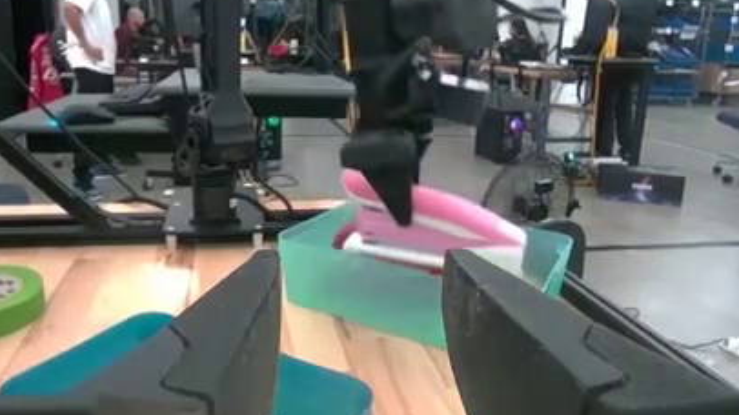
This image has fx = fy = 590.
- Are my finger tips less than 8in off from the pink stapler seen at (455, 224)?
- no
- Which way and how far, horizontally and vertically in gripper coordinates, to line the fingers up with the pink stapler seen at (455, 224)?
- 4.5in right, 6.6in down
